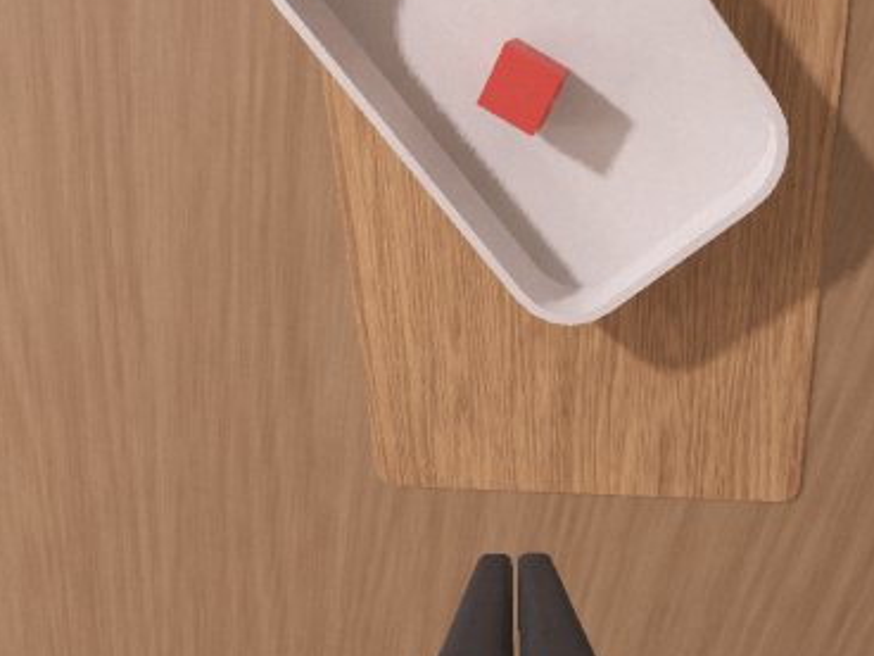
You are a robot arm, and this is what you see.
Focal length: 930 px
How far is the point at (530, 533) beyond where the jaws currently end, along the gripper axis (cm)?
26.8 cm

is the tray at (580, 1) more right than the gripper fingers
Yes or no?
yes

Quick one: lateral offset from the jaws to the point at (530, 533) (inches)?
0.4 in to the right

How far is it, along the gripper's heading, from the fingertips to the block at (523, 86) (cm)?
26.4 cm

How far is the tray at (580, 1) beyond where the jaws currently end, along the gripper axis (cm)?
28.8 cm

